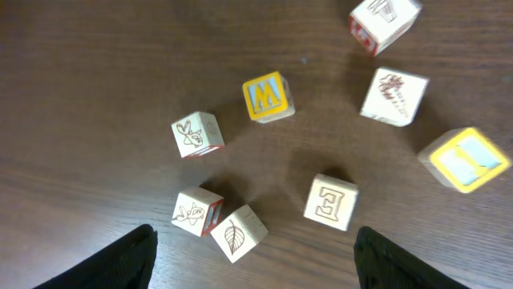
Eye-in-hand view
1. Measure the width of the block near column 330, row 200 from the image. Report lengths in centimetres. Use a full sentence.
The block near column 330, row 200 has a width of 3.2 centimetres.
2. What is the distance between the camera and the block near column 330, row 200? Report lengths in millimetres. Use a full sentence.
The camera is separated from the block near column 330, row 200 by 182 millimetres.
